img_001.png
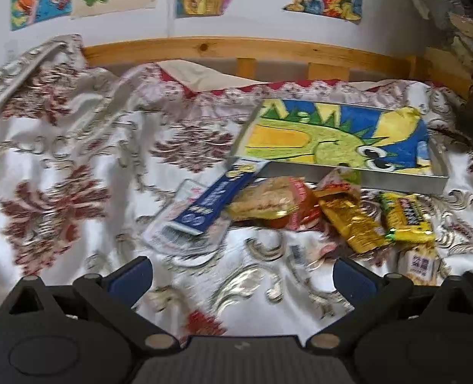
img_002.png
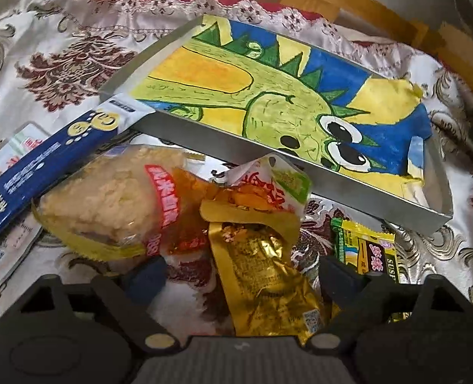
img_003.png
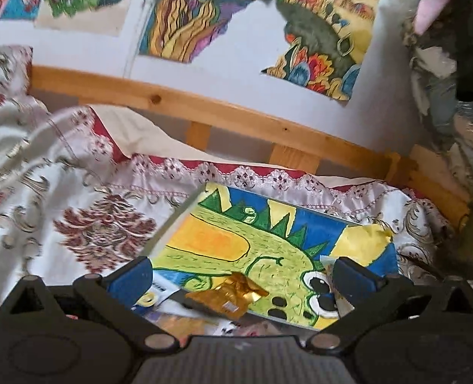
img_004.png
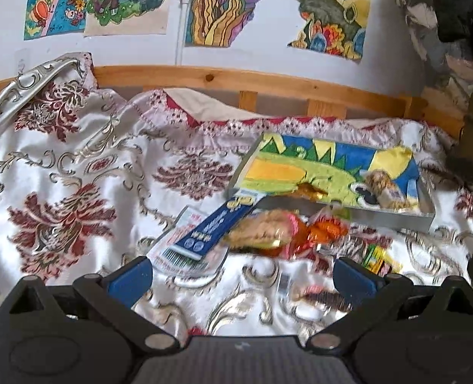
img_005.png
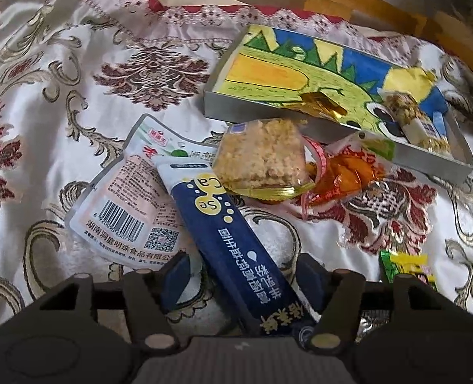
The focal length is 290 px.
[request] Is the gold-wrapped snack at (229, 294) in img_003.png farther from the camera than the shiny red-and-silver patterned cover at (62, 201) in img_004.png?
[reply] no
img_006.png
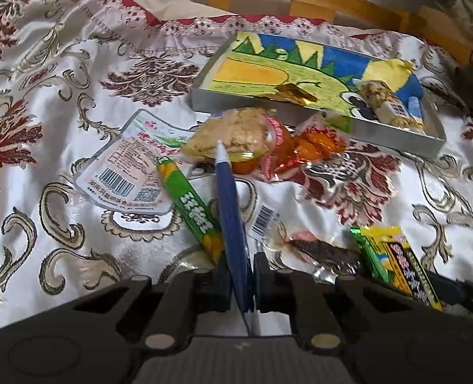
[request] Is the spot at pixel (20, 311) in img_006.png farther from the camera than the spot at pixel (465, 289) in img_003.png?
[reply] yes
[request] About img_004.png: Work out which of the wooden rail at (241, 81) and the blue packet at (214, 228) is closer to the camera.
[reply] the blue packet
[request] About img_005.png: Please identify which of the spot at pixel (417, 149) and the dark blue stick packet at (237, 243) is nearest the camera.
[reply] the dark blue stick packet at (237, 243)
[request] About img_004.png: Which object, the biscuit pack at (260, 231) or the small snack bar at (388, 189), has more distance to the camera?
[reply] the small snack bar
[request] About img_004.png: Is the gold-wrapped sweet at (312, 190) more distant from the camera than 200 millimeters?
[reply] yes
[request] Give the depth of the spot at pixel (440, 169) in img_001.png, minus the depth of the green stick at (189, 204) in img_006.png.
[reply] 168 millimeters
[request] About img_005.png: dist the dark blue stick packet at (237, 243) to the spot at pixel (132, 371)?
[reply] 108 millimeters
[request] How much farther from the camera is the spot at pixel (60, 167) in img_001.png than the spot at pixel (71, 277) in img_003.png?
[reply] 98 millimeters
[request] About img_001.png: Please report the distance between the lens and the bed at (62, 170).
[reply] 379 millimeters
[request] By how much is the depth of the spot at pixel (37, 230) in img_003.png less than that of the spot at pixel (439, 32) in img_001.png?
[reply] 190 millimeters
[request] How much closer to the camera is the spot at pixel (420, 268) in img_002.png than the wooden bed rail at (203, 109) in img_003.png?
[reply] 349 millimeters
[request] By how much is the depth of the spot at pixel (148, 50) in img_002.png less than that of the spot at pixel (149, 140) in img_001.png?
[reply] 236 millimeters
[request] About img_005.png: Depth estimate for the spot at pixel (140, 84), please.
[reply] 324 millimeters
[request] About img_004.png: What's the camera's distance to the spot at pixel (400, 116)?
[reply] 744 millimeters
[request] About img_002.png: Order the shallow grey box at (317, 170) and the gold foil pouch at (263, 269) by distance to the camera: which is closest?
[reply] the gold foil pouch
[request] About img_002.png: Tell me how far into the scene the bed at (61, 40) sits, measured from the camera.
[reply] 315 millimeters
